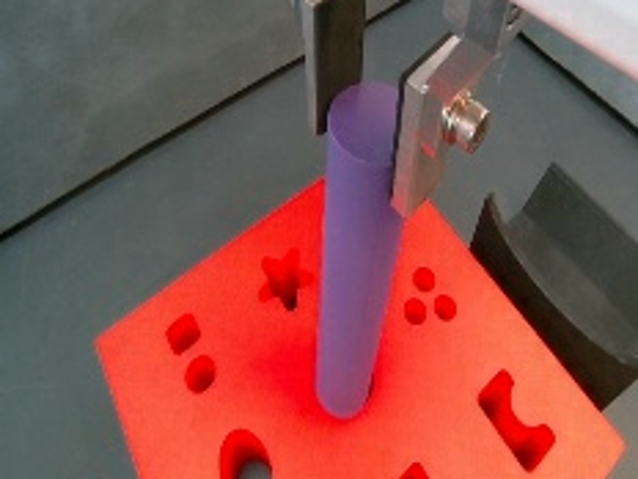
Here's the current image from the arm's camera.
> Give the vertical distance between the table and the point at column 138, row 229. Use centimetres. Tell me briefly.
It's 0 cm up.
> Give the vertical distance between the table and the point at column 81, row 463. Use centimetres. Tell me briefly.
It's 0 cm up.
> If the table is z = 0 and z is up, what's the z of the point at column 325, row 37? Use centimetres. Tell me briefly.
It's 21 cm up.
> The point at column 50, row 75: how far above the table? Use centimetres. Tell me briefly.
It's 6 cm up.
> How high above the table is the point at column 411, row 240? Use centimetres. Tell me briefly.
It's 5 cm up.
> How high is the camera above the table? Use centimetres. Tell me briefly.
The camera is at 30 cm.
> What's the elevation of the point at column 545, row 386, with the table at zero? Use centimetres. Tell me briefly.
Its height is 5 cm.
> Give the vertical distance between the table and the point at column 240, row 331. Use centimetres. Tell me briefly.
It's 5 cm up.
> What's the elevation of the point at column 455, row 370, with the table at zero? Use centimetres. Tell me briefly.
It's 5 cm up.
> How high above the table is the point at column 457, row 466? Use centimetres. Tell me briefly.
It's 5 cm up.
